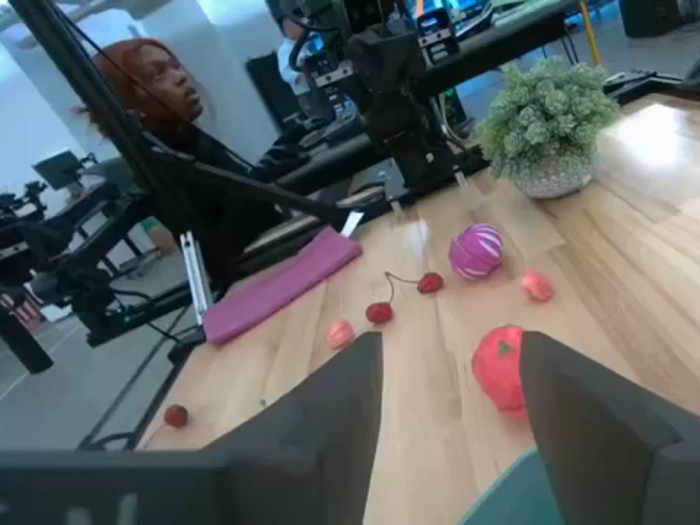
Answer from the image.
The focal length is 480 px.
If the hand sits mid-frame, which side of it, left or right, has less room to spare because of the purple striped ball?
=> Right
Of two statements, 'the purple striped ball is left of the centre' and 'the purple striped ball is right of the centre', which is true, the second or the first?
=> The second
